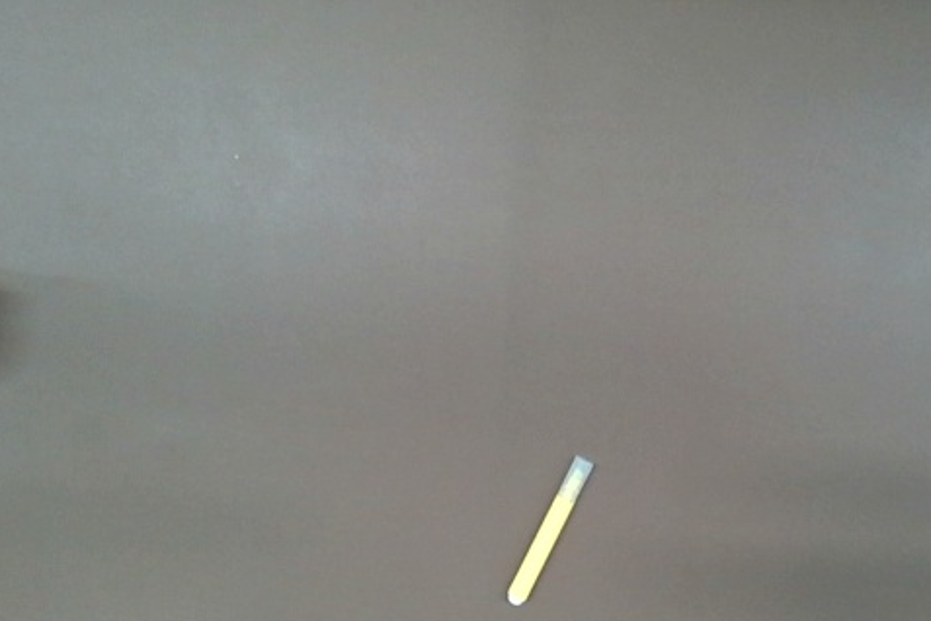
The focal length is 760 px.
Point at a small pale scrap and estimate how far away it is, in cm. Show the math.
Location: (561, 508)
Opposite edges: (512, 604), (585, 459)
Apparent span = sqrt((585 - 512)^2 + (604 - 459)^2) = 162 px
Real span: about 13.4 cm
Depth = focal length * real span / apparent span = 760 * 13.4 / 162 = 62.9 cm
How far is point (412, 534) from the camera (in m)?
0.61
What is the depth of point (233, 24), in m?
0.56
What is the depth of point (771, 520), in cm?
59.7
